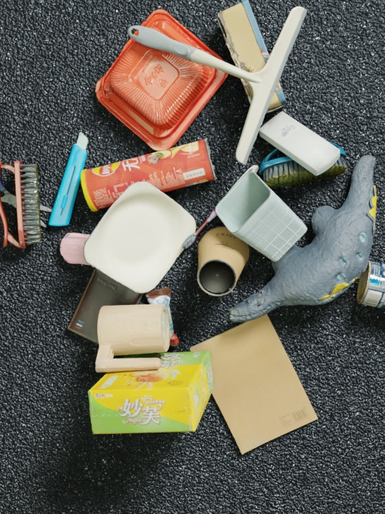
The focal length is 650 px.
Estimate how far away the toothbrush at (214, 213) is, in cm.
109.8
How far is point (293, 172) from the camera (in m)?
1.045
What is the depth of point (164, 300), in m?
1.114
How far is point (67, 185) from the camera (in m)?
1.101
